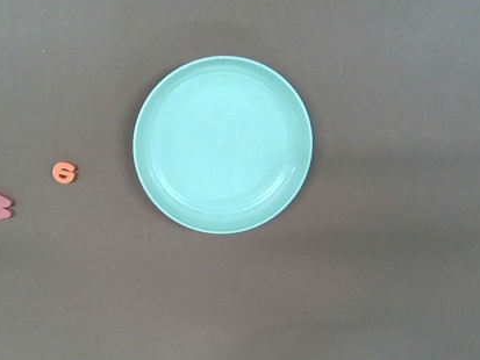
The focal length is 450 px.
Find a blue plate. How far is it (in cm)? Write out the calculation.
Location: (223, 132)
Edge pixels: (134, 144), (312, 144)
Span in the image = 312 - 134 = 178 px
Physical span ~ 19.8 cm
Distance = focal length * physical span / span in the image = 450 * 19.8 / 178 = 50.1 cm
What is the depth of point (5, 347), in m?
0.618
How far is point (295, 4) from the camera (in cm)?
47.2
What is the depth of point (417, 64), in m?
0.495
